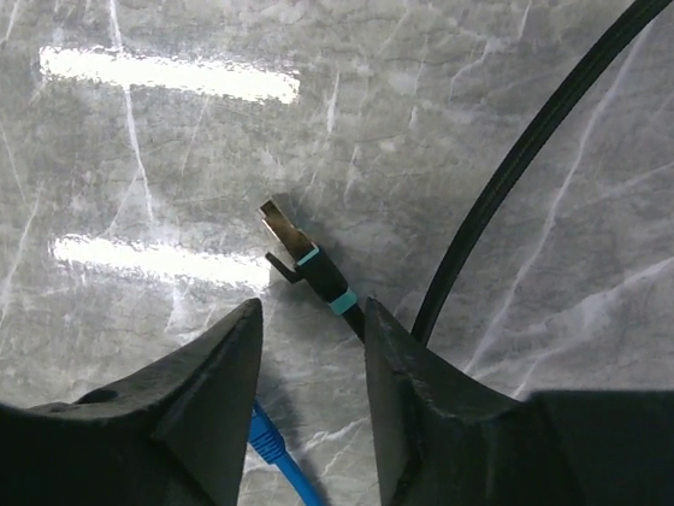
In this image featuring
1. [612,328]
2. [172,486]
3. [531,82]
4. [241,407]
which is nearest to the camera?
[172,486]

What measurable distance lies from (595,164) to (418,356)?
0.089 metres

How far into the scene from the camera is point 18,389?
0.610 ft

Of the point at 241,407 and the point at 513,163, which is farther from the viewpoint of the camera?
the point at 513,163

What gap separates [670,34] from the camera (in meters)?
0.130

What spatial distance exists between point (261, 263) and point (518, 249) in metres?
0.084

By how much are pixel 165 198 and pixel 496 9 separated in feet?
0.379

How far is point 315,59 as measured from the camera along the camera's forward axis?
139 millimetres

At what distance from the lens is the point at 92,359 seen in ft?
0.586

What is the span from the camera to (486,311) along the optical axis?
0.523 ft

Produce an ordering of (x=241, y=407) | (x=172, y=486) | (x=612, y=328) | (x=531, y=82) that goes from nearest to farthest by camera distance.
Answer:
(x=172, y=486)
(x=241, y=407)
(x=531, y=82)
(x=612, y=328)

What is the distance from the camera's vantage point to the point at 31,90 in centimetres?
14.9

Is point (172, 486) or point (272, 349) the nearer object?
point (172, 486)

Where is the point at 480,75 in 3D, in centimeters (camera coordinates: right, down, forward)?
(4.2, -5.1, 13.7)

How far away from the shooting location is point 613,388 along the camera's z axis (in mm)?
165

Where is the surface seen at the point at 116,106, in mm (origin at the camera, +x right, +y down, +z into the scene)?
(-70, -46, 148)

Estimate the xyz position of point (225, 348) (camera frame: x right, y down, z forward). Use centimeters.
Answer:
(-2.4, 2.1, 10.1)

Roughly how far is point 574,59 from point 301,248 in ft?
0.317

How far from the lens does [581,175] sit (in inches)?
5.66

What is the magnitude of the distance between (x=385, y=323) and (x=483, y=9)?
0.299 feet

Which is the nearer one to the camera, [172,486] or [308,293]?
[172,486]

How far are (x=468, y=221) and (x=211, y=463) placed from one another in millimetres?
103

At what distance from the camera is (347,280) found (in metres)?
0.160
